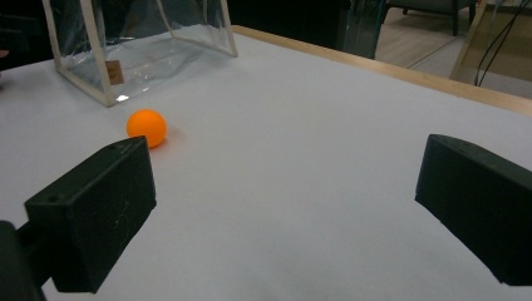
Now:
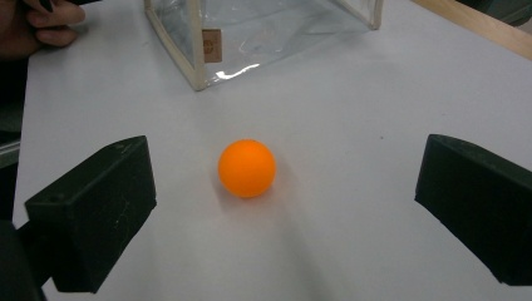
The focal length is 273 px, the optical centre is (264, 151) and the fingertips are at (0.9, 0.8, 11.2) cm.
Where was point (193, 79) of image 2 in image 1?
[104, 99]
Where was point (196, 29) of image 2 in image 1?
[100, 61]
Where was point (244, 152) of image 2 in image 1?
[141, 115]
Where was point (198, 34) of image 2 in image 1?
[103, 64]
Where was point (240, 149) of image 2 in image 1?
[139, 114]
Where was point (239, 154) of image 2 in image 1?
[138, 117]
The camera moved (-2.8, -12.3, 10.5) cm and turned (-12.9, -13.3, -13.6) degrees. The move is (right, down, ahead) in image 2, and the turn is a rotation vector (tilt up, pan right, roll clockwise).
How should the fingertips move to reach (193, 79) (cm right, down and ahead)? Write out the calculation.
In image 1: (104, 99)
Lens distortion: small
Corrected for the turn = (104, 99) rotated by (12.9, 13.3, 13.6) degrees = (194, 11)
Parallax in y = 11 - 79 = -68 px
Pixels from centre = 11 - 151 = -140 px
Depth = (focal length · move down - pixels from centre · move ahead) / parallax = (273 · (-12.3) - (-140) · 10.5) / (-68) = (-3357.9 - (-1470)) / (-68) = -1887.9 / (-68) = 27.8 cm
Right of the camera = (x - centre x) · depth / focal length = (193 - 264) · 27.8 / 273 = -7.2 cm
Down from the camera = (y - centre y) · depth / focal length = (79 - 151) · 27.8 / 273 = -7.3 cm
Offset = (right, down, depth) - fingertips = (-7.2, -7.3, 27.8) - (0.9, 0.8, 11.2) = (-8.1, -8.1, 16.6) cm
Between the fingers? no
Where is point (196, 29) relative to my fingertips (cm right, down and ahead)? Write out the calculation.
In image 1: (100, 61)
Lens distortion: small
Corrected for the turn = (100, 61) rotated by (12.9, 13.3, 13.6) degrees = (195, -31)
Parallax in y = -31 - 29 = -60 px
Pixels from centre = -31 - 151 = -182 px
Depth = (focal length · move down - pixels from centre · move ahead) / parallax = (273 · (-12.3) - (-182) · 10.5) / (-60) = (-3357.9 - (-1911)) / (-60) = -1446.9 / (-60) = 24.1 cm
Right of the camera = (x - centre x) · depth / focal length = (196 - 264) · 24.1 / 273 = -6.0 cm
Down from the camera = (y - centre y) · depth / focal length = (29 - 151) · 24.1 / 273 = -10.8 cm
Offset = (right, down, depth) - fingertips = (-6.0, -10.8, 24.1) - (0.9, 0.8, 11.2) = (-6.9, -11.6, 12.9) cm
Between the fingers? no
